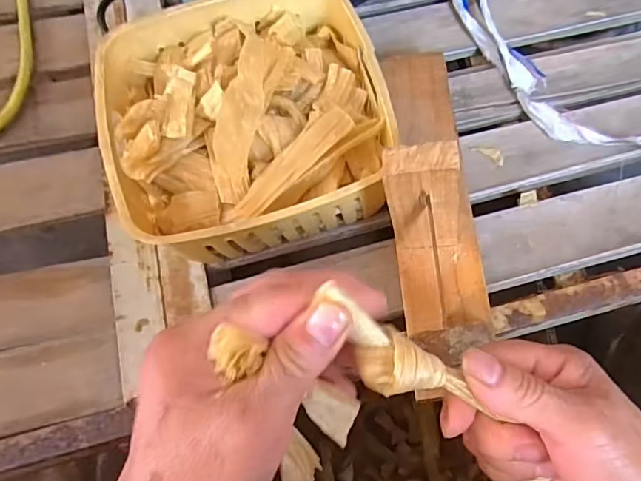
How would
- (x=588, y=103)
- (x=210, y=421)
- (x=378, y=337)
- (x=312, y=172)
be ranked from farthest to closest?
(x=588, y=103)
(x=312, y=172)
(x=378, y=337)
(x=210, y=421)

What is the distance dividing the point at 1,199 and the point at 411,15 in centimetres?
37.3

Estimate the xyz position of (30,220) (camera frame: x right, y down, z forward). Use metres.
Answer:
(-0.215, -0.013, 0.447)

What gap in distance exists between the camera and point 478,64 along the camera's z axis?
468 millimetres

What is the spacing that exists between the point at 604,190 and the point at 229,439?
33.9 cm

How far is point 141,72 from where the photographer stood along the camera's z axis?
0.42m

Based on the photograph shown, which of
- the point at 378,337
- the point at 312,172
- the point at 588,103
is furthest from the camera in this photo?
the point at 588,103

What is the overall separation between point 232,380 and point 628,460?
163 mm

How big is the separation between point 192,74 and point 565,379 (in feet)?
1.06

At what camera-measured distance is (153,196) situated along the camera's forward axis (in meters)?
0.39

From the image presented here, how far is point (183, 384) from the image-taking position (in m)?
0.20

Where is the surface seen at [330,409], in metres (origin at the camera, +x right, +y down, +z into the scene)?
(0.006, 0.077, 0.235)

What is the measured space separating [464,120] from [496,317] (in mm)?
169

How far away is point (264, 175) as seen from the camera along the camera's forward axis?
14.12 inches

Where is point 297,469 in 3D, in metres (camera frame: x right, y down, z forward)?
(-0.009, 0.102, 0.230)

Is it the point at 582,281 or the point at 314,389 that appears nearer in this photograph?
the point at 314,389

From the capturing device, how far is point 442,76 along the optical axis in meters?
0.42

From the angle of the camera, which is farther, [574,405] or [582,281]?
[582,281]

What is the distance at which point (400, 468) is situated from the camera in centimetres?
63.1

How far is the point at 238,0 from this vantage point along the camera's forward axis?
1.362 ft

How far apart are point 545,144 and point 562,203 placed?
54mm

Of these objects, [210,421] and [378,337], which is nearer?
[210,421]

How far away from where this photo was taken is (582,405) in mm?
197
